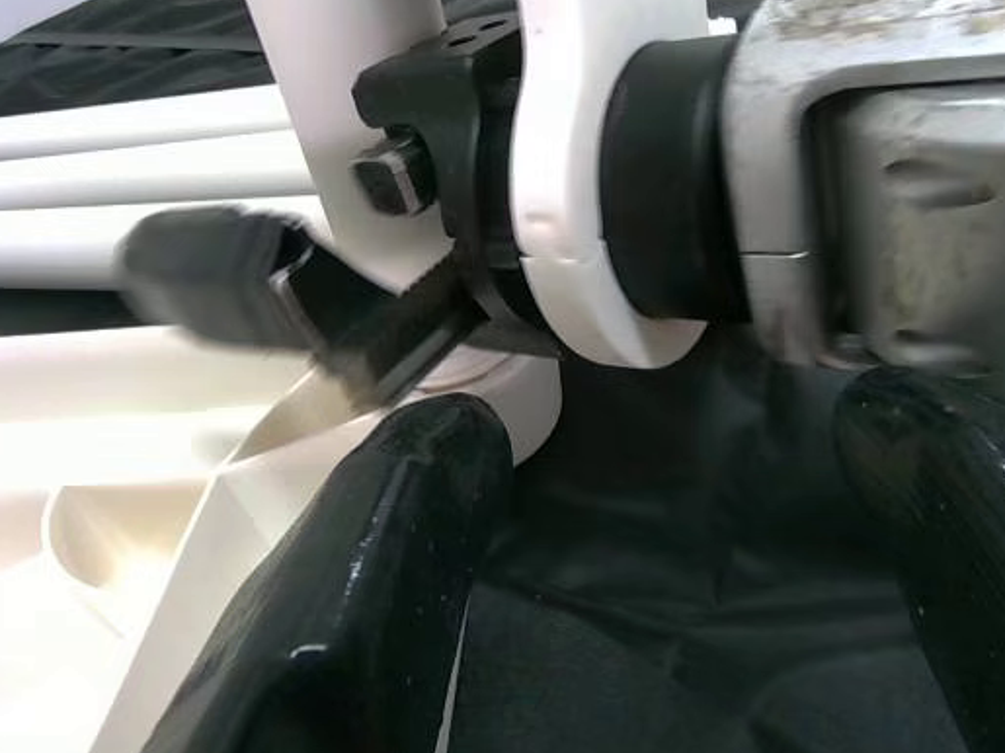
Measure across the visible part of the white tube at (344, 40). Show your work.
Real span ≈ 3.3 cm
Opposite edges: (272, 66), (440, 7)
Span in pixels = √((440 − 272)² + (66 − 7)²) = 178 px
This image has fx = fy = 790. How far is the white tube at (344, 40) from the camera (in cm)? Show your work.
Depth = focal length × real span / span in pixels = 790 × 3.3 / 178 = 14.6 cm
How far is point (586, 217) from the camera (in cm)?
10.3
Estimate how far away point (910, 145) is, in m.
0.085
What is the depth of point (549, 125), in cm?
10.1
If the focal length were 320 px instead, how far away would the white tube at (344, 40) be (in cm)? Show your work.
Depth = focal length × real span / span in pixels = 320 × 3.3 / 178 = 5.9 cm
